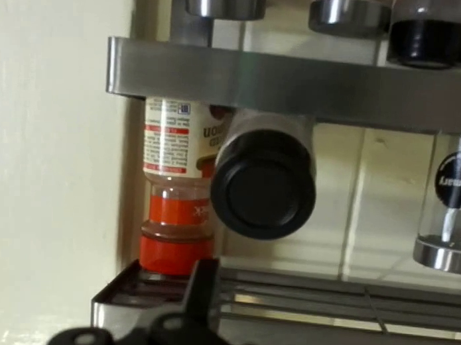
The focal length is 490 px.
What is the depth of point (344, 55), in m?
0.296
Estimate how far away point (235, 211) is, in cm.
20.2
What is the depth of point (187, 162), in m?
0.262
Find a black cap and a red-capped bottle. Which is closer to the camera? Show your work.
Black cap: pixel (263, 180), depth ≈ 19.4 cm
Red-capped bottle: pixel (187, 125), depth ≈ 25.7 cm
Compare the depths: 19.4 < 25.7
Closer: black cap
